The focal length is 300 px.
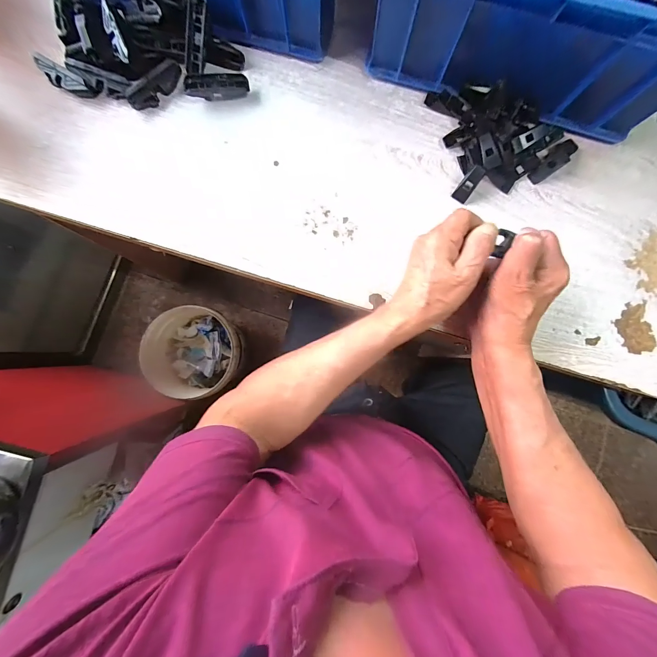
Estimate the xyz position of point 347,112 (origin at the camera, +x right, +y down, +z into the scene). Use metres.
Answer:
(0.023, -0.264, 0.371)

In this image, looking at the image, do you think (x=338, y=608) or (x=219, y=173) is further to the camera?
(x=219, y=173)

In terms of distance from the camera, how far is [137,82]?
35.2 cm

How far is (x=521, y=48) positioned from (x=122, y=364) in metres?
1.300

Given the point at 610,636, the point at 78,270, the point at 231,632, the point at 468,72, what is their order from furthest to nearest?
the point at 78,270
the point at 468,72
the point at 610,636
the point at 231,632

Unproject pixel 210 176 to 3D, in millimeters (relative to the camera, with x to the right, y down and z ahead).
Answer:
(-146, -188, 374)

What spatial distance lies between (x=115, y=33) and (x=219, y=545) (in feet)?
1.661

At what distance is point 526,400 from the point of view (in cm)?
27.8

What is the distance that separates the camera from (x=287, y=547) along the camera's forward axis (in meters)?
0.196

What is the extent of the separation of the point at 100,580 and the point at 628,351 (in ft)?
1.708

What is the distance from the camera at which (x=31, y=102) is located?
37.2 centimetres

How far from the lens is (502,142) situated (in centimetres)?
35.3

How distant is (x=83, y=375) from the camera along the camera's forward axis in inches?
38.26

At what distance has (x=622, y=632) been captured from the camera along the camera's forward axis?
208mm

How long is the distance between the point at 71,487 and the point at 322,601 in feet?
1.848

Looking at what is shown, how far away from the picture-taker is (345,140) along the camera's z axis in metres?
0.374

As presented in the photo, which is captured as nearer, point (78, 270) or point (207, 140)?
point (207, 140)

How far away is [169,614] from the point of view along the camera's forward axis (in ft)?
0.502

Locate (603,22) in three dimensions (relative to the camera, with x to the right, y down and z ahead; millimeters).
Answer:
(243, -271, 269)

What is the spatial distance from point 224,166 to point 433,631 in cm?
45.8

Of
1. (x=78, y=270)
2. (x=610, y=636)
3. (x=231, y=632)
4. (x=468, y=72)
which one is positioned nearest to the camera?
(x=231, y=632)

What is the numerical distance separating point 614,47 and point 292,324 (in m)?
0.540

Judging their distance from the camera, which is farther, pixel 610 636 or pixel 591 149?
pixel 591 149
